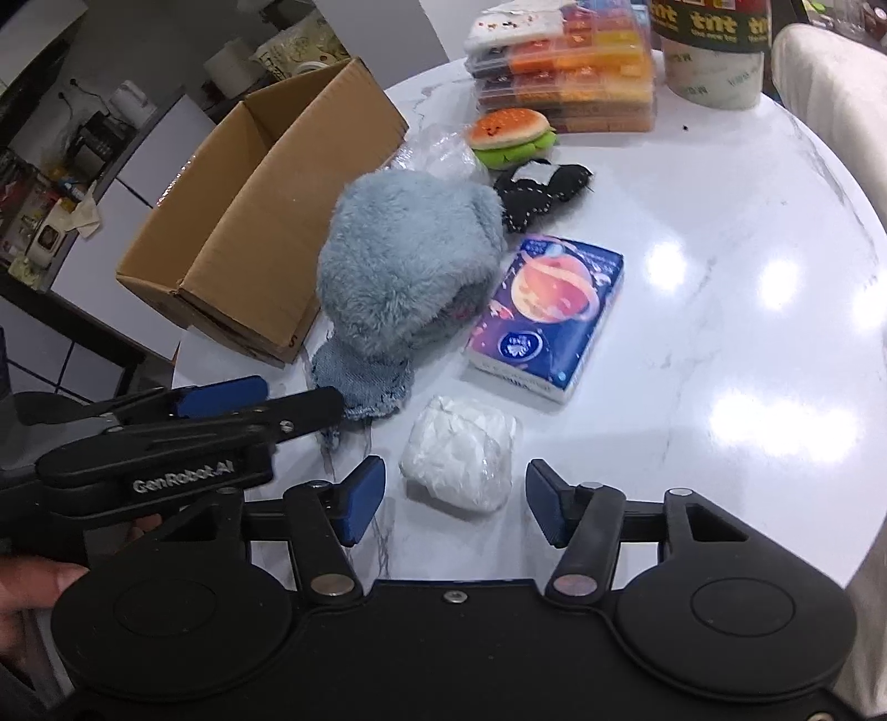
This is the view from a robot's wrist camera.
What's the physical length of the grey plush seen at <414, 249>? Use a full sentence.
The actual length of the grey plush seen at <414, 249> is close to 0.122 metres.
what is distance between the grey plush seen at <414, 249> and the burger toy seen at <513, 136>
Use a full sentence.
The grey plush seen at <414, 249> and the burger toy seen at <513, 136> sit about 0.123 metres from each other.
